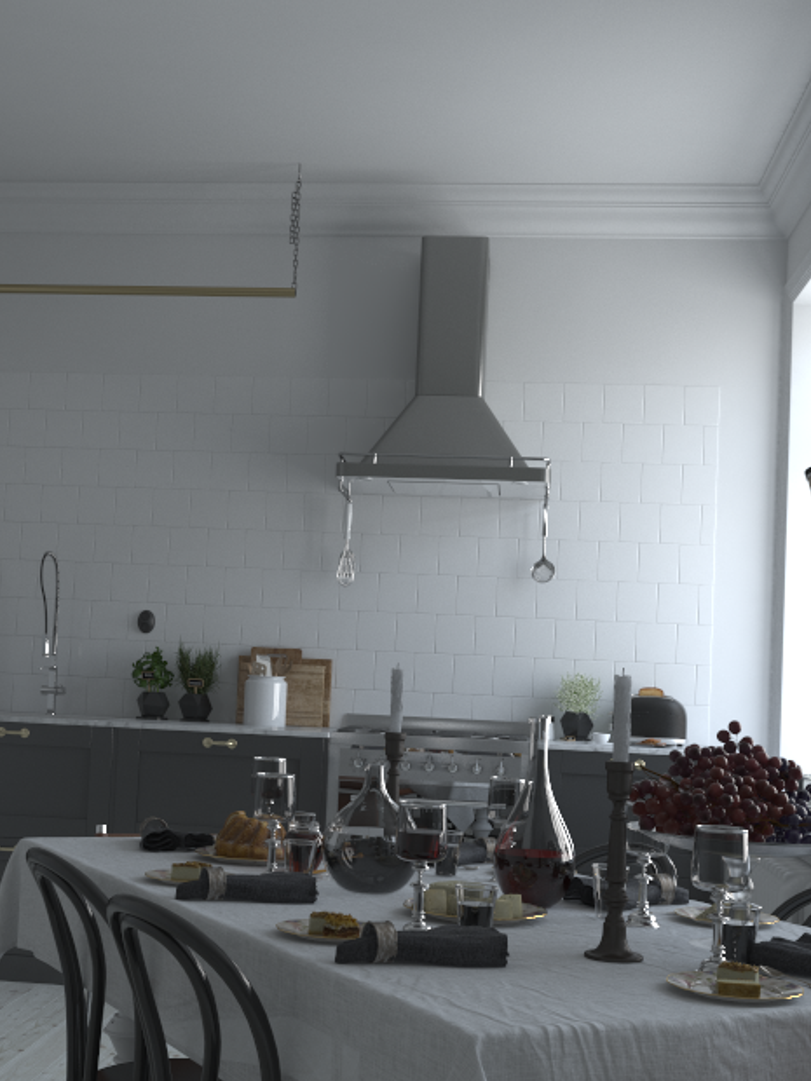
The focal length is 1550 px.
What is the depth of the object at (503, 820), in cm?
321.9
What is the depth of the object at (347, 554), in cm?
651.0
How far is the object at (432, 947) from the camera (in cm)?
224.3
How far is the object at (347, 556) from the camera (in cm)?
654.4
